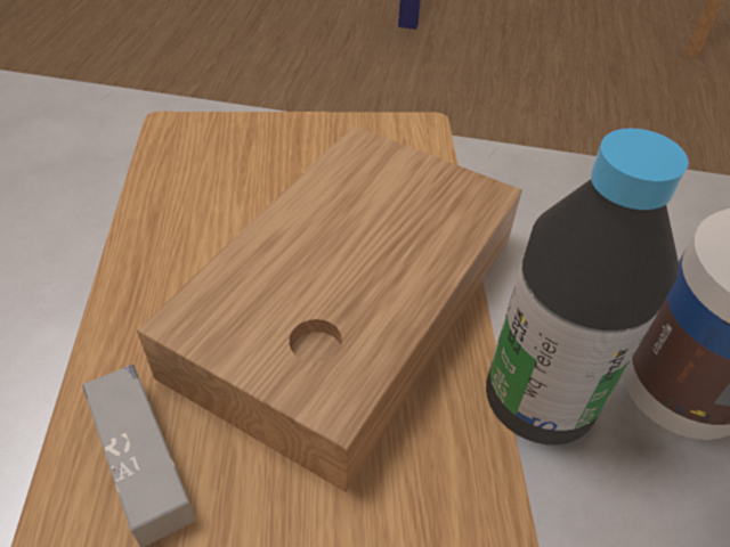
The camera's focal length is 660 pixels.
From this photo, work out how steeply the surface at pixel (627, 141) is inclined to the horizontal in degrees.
0°
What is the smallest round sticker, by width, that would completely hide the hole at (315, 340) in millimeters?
26 mm
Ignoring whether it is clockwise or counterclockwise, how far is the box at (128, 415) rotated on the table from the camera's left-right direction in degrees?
60°
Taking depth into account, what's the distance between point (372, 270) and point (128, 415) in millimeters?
139 mm
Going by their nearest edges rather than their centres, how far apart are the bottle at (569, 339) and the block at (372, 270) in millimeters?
30 mm
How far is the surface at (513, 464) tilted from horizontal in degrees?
1°
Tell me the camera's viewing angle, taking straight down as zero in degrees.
42°
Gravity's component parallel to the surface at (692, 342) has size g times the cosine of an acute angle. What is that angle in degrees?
0°
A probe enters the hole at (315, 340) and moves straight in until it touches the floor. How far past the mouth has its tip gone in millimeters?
10 mm
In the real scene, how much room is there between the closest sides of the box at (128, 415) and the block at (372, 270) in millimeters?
7 mm
